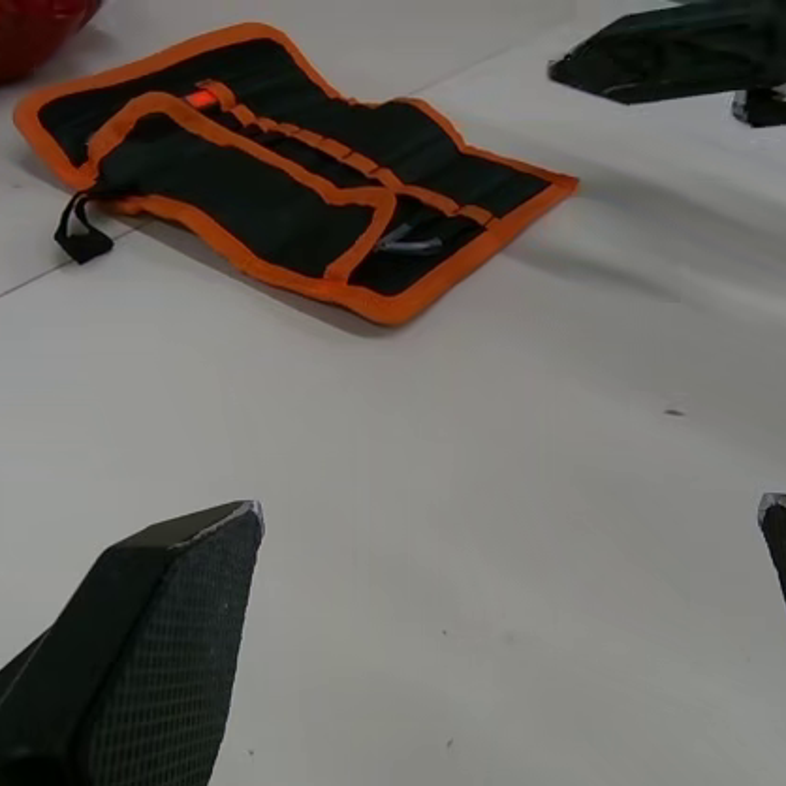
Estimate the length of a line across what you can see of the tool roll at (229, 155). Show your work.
Actual size ≈ 22.7 cm
Opposite edges: (18, 113), (536, 217)
Apparent size = √((536 − 18)² + (217 − 113)²) = 528 px
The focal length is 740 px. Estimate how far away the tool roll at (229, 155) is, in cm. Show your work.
Depth = focal length × actual size / apparent size = 740 × 22.7 / 528 = 31.8 cm
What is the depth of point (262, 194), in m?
0.305
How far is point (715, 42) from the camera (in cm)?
26.7
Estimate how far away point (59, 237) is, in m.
0.282
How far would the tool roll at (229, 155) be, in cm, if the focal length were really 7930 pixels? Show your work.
Depth = focal length × actual size / apparent size = 7930 × 22.7 / 528 = 340.9 cm
